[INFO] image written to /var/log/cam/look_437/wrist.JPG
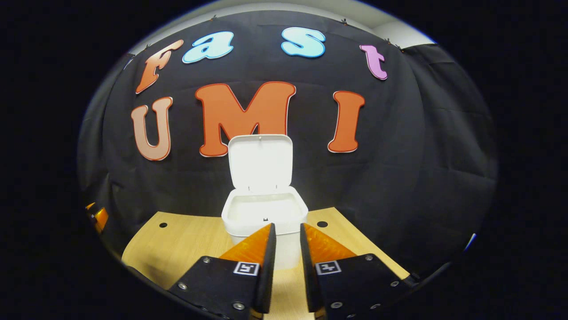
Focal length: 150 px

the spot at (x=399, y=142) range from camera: 0.52 metres
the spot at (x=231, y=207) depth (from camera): 0.32 metres
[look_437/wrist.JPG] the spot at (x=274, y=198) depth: 0.43 metres
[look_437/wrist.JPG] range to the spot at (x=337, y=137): 0.54 metres
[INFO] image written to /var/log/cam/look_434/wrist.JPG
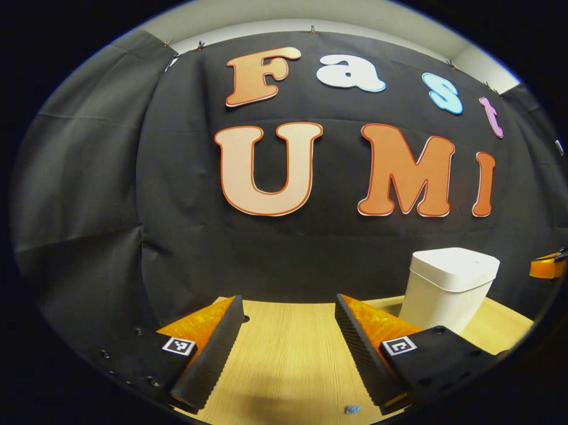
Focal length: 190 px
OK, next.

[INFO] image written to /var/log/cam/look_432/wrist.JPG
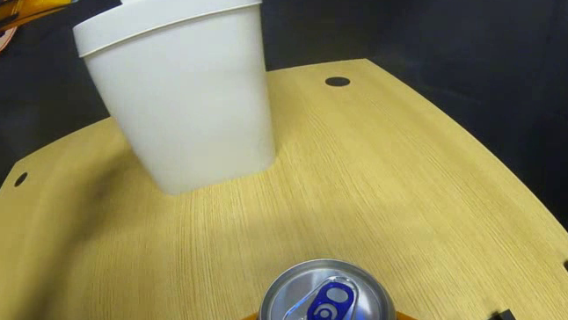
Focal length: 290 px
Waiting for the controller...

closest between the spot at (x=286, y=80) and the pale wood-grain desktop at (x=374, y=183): the pale wood-grain desktop at (x=374, y=183)
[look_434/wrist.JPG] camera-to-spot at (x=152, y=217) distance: 0.46 metres
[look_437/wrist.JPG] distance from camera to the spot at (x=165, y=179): 0.47 metres
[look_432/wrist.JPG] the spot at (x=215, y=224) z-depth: 0.31 metres
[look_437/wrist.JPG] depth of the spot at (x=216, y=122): 0.42 metres
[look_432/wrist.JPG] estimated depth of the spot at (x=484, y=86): 0.54 metres
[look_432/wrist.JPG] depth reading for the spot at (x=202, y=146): 0.32 metres
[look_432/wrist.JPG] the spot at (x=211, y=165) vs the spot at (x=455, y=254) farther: the spot at (x=211, y=165)
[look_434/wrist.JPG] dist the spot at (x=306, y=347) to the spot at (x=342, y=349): 0.10 metres
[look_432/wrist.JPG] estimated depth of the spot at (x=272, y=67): 0.65 metres
